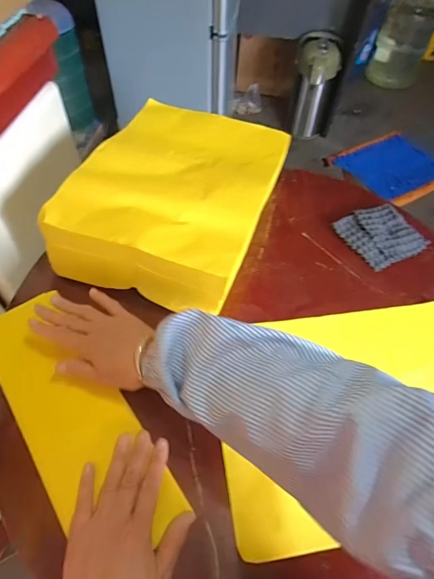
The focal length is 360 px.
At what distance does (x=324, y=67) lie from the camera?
1.473 meters

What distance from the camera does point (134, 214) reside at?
48.6 centimetres

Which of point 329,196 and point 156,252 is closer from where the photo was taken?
point 156,252

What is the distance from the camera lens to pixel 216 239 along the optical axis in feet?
1.552

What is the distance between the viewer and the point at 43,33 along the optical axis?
1.824 feet

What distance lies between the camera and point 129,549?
0.341 metres

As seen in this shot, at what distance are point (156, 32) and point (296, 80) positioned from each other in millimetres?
748

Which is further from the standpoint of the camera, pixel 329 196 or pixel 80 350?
pixel 329 196

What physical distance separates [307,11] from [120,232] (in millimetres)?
1670

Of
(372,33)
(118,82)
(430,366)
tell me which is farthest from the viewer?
(372,33)

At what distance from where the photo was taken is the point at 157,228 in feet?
1.565

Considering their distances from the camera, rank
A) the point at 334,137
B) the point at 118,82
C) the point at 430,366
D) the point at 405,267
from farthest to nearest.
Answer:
the point at 334,137, the point at 118,82, the point at 405,267, the point at 430,366

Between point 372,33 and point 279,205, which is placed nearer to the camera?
point 279,205

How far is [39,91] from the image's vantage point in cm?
61.5

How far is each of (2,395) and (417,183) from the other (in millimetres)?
1220

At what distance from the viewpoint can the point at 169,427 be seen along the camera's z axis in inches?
16.87

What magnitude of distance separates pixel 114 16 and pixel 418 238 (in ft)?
3.459

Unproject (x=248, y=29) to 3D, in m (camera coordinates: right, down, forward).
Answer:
(0.152, -1.263, 1.764)

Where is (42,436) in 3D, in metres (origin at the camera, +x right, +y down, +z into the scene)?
(-0.203, 0.171, 0.422)

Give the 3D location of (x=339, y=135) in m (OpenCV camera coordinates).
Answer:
(0.599, -0.754, 1.776)

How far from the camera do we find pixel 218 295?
455 mm

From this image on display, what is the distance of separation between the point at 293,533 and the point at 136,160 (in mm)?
530

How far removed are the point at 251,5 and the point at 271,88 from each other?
14.49 inches
